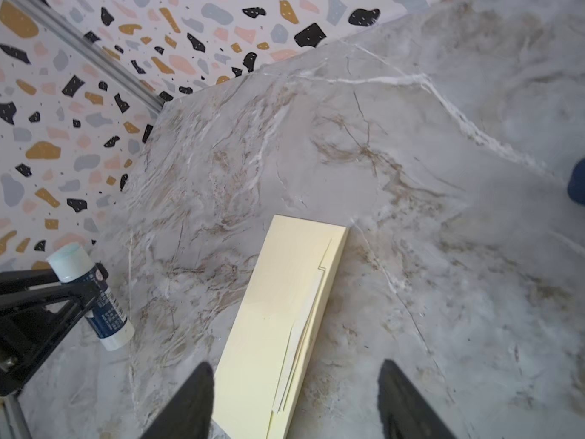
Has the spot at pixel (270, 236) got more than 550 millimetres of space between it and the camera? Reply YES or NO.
NO.
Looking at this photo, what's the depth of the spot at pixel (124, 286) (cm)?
Approximately 52.5 centimetres.
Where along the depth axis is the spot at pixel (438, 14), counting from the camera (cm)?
Approximately 34.3 centimetres.
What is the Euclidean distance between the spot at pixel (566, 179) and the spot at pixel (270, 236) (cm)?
Approximately 28.1 centimetres.
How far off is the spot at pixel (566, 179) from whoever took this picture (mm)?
Approximately 210 millimetres.
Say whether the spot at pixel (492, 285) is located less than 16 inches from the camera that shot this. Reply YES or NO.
YES.
